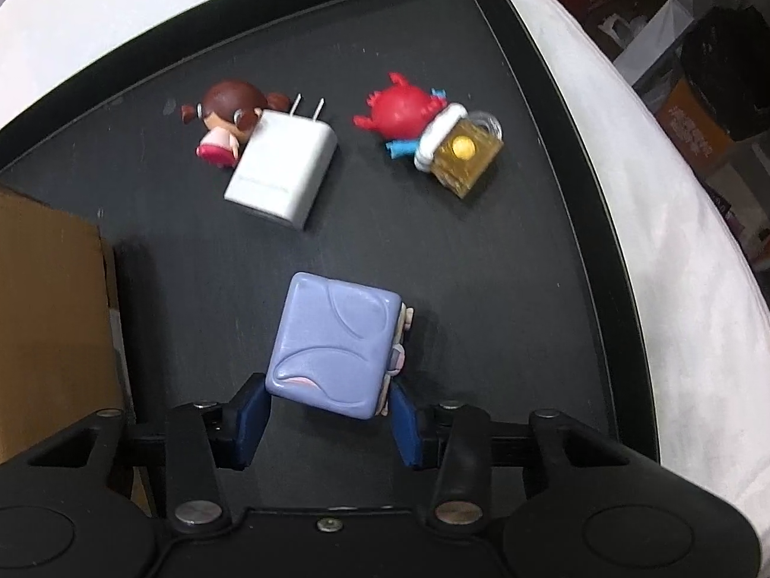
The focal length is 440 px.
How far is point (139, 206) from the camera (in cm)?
23.1
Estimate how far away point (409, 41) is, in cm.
20.3
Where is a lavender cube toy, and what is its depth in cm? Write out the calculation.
Pixel: (336, 344)
Edge pixels: (323, 409), (355, 283)
Span in the image = sqrt((355 - 323)^2 + (409 - 283)^2) = 130 px
True span: about 3.9 cm
Distance from the camera = focal length * true span / span in the image = 440 * 3.9 / 130 = 13.2 cm
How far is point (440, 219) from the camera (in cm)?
18.7
